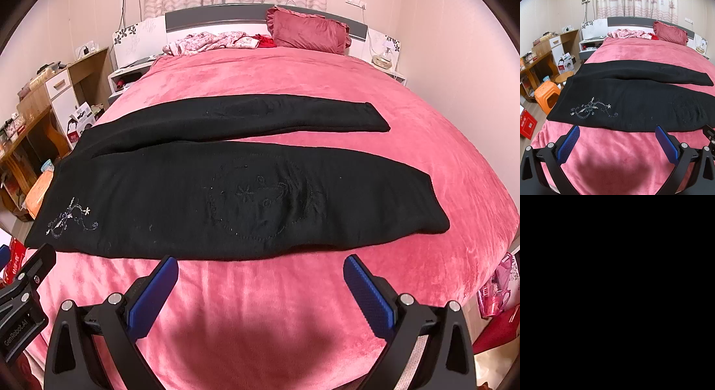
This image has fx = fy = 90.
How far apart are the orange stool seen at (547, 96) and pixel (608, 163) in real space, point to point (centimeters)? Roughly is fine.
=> About 86 centimetres.
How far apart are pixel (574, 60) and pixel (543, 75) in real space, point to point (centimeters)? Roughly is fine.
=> About 83 centimetres.
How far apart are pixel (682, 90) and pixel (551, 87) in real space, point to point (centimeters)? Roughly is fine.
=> About 102 centimetres.
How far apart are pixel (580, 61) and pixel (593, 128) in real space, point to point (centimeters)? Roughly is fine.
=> About 193 centimetres.
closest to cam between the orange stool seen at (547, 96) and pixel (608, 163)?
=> Pixel (608, 163).
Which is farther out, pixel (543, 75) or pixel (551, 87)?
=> Pixel (543, 75).
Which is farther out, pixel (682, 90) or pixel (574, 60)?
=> Pixel (574, 60).
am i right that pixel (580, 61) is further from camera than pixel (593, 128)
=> Yes.
